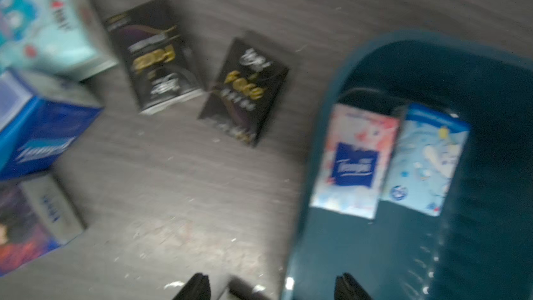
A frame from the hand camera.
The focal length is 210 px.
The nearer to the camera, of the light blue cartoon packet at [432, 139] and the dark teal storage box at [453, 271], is the light blue cartoon packet.
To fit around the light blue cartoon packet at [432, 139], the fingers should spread 5 centimeters.
